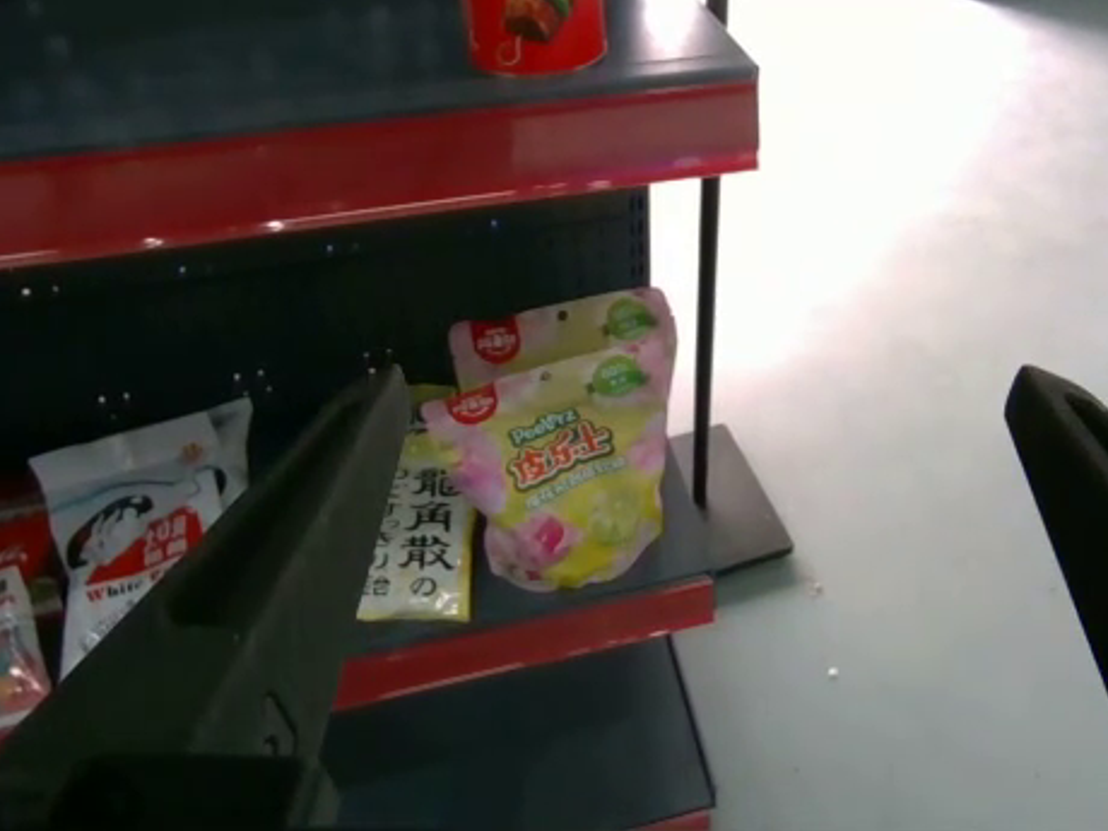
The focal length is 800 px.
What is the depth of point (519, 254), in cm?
75.3
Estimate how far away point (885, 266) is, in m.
1.774
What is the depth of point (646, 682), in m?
1.025
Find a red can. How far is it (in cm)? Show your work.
Pixel: (535, 25)
Opposite edges: (468, 31), (605, 31)
Size in the image = 605 - 468 = 137 px
Physical size ~ 6.1 cm
Depth = focal length * physical size / size in the image = 800 * 6.1 / 137 = 35.6 cm
